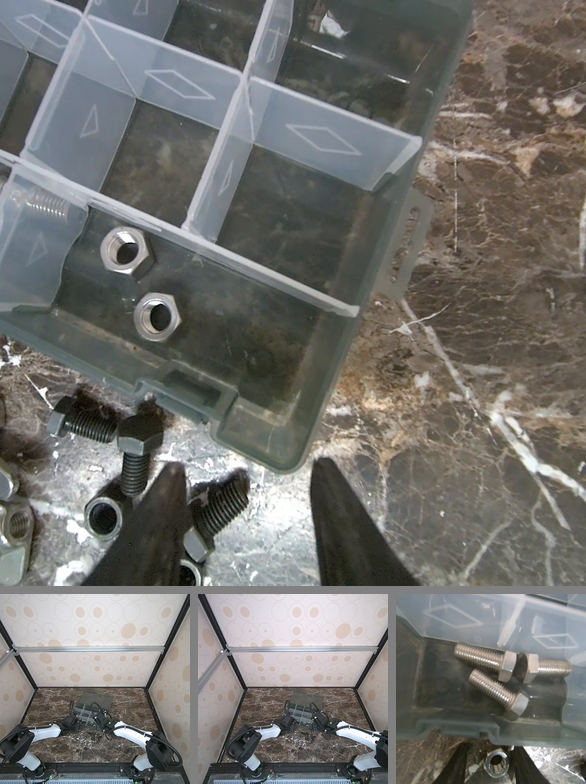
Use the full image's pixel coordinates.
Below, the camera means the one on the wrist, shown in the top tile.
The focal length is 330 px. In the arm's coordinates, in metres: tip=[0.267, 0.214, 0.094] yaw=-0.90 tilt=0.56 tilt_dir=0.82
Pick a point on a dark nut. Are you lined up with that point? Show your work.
Dark nut: at (104, 518)
Going straight down, the gripper lands at: (261, 404)
Offset right in the image ≈ -0.083 m
Offset up in the image ≈ -0.055 m
Image right, in the arm's axes = (cos(yaw), sin(yaw)) = (cos(-0.90), sin(-0.90)) = (0.622, -0.783)
Image up, in the arm's axes = (-sin(yaw), cos(yaw)) = (0.783, 0.622)
Move = offset right × image right + offset up × image up = -0.083 × (0.622, -0.783) + (-0.055) × (0.783, 0.622) = (-0.095, 0.031) m
Target = tip + move = (0.267, 0.214) + (-0.095, 0.031) = (0.172, 0.245) m
Distance to move = √((-0.095)² + 0.031²) = 0.100 m
Lined up (within 0.02 m)? 0.100 ≥ 0.02, so no
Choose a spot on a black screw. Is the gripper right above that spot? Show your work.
Black screw: at (220, 507)
Going straight down, the gripper lands at: (261, 404)
Offset right in the image ≈ -0.020 m
Offset up in the image ≈ -0.044 m
Image right, in the arm's axes = (cos(yaw), sin(yaw)) = (cos(-0.90), sin(-0.90)) = (0.622, -0.783)
Image up, in the arm's axes = (-sin(yaw), cos(yaw)) = (0.783, 0.622)
Move = offset right × image right + offset up × image up = -0.020 × (0.622, -0.783) + (-0.044) × (0.783, 0.622) = (-0.047, -0.012) m
Target = tip + move = (0.267, 0.214) + (-0.047, -0.012) = (0.220, 0.202) m
Distance to move = √((-0.047)² + (-0.012)²) = 0.049 m
Lined up (within 0.02 m)? 0.049 ≥ 0.02, so no
